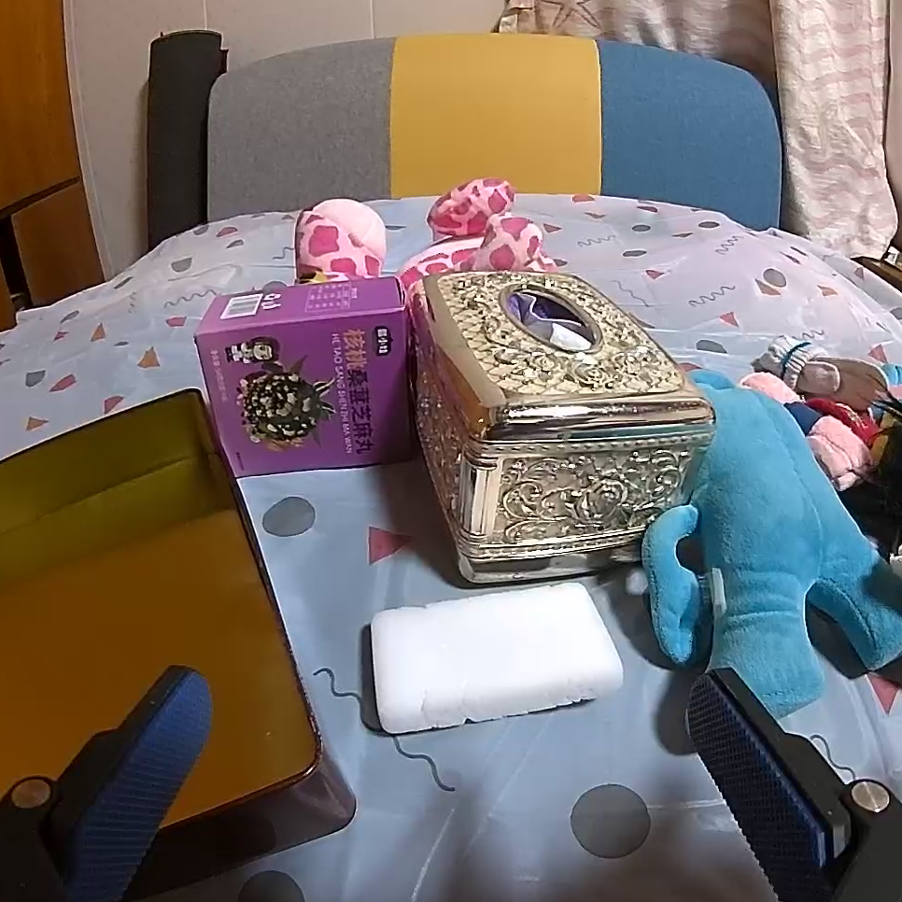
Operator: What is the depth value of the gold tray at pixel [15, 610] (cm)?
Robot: 26.0
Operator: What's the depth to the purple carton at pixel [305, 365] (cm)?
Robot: 30.0
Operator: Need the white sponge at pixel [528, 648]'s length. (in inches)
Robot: 3.8
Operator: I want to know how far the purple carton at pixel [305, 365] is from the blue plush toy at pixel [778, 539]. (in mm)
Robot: 252
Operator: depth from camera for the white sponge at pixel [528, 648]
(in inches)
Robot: 8.7
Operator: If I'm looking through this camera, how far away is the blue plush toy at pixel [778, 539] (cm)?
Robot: 21.9
